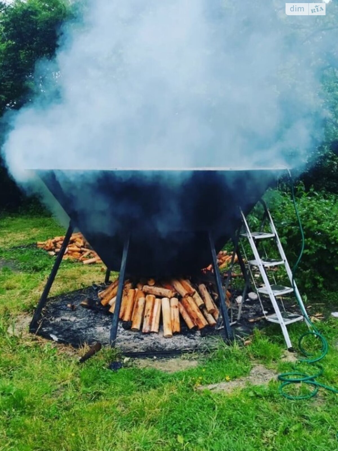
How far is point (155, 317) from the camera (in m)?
3.975
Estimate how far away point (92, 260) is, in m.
7.367
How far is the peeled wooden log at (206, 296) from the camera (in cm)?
427.3
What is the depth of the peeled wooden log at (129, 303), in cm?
418.8
